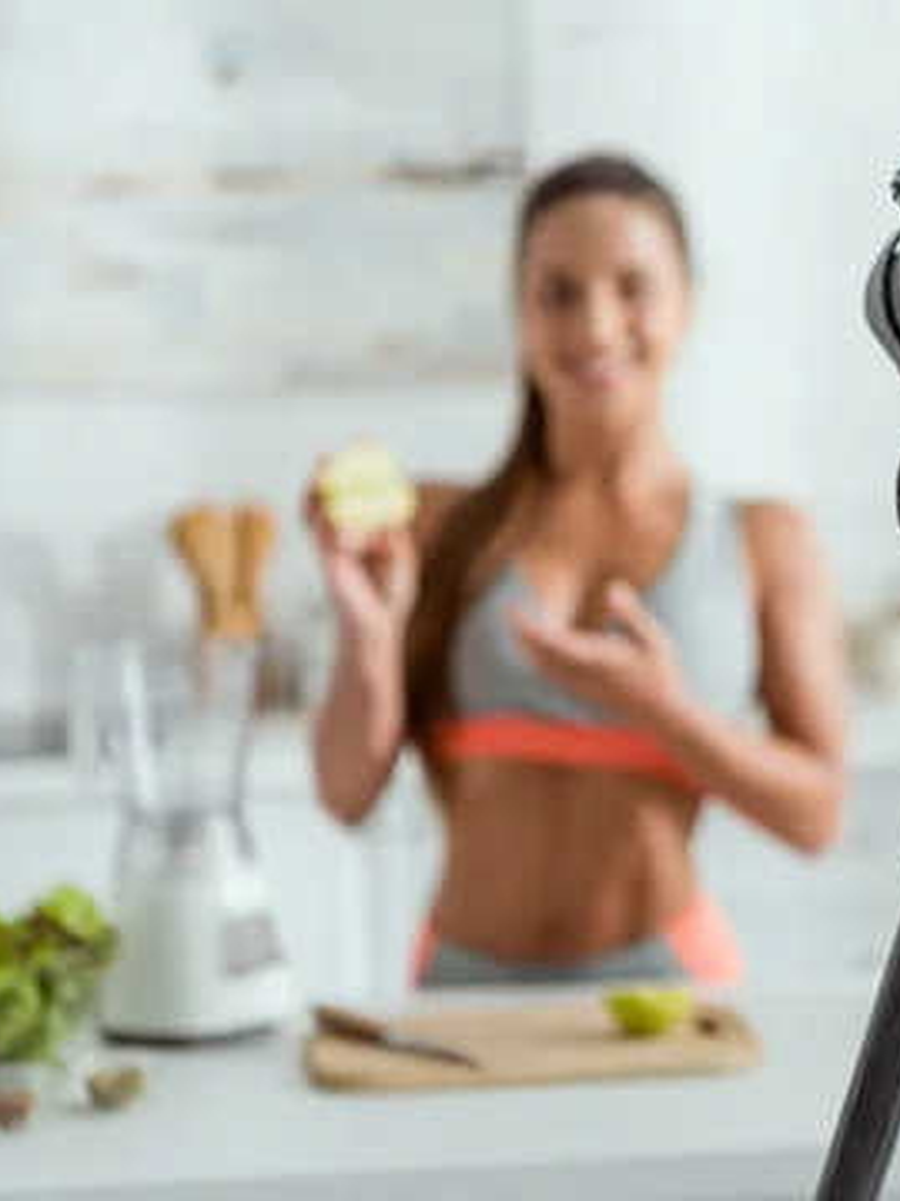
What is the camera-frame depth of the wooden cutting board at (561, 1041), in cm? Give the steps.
Opposite edges: (303, 1056), (753, 1030)
True span parallel to the image plane ≈ 31.7 cm
Span in pixels = √((753 − 303)² + (1056 − 1030)²) = 451 px
Focal length ≈ 2790 px
Depth = focal length × true span / span in pixels = 2790 × 31.7 / 451 = 196.1 cm
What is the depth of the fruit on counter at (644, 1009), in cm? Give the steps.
Opposite edges: (604, 1008), (695, 1008)
True span parallel to the image plane ≈ 6.6 cm
Span in pixels = 695 − 604 = 91 px
Depth = focal length × true span / span in pixels = 2790 × 6.6 / 91 = 202.4 cm
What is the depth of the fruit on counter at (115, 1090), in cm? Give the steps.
Opposite edges: (85, 1086), (144, 1086)
True span parallel to the image plane ≈ 3.9 cm
Span in pixels = 144 − 85 = 59 px
Depth = focal length × true span / span in pixels = 2790 × 3.9 / 59 = 184.4 cm
